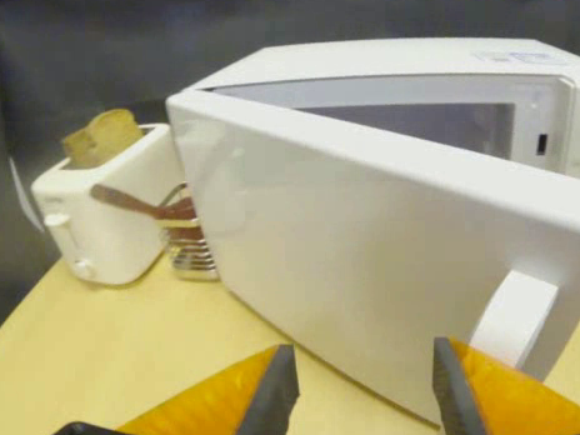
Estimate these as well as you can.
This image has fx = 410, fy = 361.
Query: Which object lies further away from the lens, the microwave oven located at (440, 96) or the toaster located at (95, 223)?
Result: the toaster
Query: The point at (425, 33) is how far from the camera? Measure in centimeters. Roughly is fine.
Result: about 69 cm
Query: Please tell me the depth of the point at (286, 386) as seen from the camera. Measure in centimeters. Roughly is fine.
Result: about 13 cm
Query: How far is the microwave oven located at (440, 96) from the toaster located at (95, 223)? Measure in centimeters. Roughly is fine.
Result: about 42 cm
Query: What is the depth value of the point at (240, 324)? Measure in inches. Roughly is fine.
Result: about 17 in
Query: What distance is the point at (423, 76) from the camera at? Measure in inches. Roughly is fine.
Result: about 12 in
